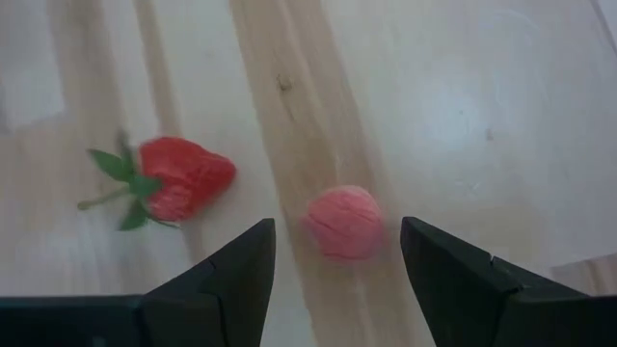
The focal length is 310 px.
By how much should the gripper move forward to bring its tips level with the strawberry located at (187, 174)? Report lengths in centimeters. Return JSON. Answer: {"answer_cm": 0.6}
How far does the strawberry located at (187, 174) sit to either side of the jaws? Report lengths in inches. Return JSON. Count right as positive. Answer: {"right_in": -2.1}
